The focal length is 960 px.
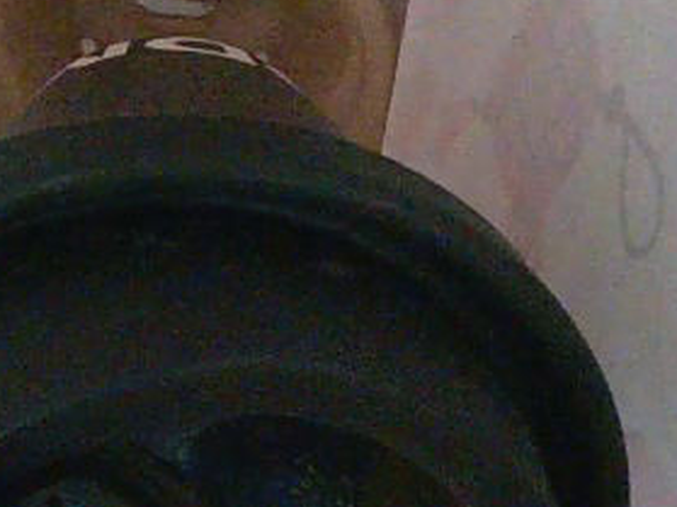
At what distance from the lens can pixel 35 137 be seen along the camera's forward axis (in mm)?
75

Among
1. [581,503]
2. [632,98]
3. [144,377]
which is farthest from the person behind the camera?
[632,98]

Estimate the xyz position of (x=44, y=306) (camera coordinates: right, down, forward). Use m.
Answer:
(-0.022, 0.004, 0.070)

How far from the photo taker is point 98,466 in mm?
65

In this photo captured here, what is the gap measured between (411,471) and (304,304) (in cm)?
1.5

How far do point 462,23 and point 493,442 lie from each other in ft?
0.50

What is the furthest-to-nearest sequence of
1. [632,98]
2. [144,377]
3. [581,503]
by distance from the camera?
[632,98]
[581,503]
[144,377]

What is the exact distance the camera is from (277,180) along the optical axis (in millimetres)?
74

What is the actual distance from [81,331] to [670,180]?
93mm

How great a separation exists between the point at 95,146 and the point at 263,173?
13 millimetres

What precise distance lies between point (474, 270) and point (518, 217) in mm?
100

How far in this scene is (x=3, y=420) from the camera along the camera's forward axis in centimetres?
6.3

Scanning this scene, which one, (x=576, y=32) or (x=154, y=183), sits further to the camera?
(x=576, y=32)

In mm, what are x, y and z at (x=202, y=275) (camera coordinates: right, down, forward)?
(-10, 2, 72)

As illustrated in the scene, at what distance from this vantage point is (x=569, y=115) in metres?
0.16

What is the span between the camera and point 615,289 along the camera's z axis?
0.480ft

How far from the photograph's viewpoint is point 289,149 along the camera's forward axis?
0.08 meters

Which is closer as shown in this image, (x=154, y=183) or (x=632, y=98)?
(x=154, y=183)

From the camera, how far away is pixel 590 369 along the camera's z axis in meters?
0.09

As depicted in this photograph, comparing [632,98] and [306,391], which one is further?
[632,98]

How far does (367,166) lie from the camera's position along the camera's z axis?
80 mm

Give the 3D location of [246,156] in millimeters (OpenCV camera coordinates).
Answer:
(-7, -8, 75)
